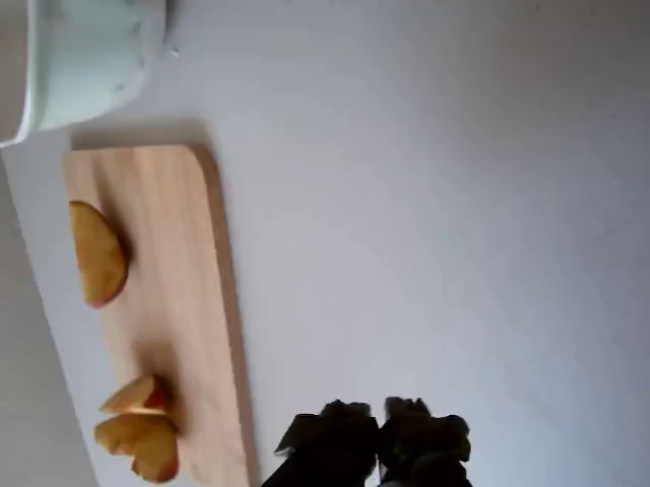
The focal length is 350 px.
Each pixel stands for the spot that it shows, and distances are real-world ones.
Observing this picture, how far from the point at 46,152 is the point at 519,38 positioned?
0.29 meters

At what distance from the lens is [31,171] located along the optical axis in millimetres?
276

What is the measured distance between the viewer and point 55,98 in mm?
106

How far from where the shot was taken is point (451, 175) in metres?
0.11

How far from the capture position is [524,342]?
111 mm

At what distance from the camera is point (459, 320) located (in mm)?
120

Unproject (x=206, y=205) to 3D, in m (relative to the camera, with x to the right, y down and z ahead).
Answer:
(-0.042, -0.029, 0.164)

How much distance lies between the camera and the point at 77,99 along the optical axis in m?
0.11

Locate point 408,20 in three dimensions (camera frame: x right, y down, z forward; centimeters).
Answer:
(3.2, -7.0, 10.1)

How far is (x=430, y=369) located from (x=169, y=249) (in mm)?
143

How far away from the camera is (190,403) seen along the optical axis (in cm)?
23.5

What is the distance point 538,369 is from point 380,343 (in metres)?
0.05

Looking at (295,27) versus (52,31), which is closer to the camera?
(52,31)

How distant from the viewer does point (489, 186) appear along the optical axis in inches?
4.04

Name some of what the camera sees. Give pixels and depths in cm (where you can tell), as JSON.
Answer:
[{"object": "single slice", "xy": [100, 255]}, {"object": "bowl", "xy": [80, 51], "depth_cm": 10.4}, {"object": "board", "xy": [173, 255], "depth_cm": 19.4}]

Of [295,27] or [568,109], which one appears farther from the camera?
[295,27]

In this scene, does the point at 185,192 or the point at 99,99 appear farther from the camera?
the point at 185,192

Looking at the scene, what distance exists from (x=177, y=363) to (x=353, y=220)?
0.16m
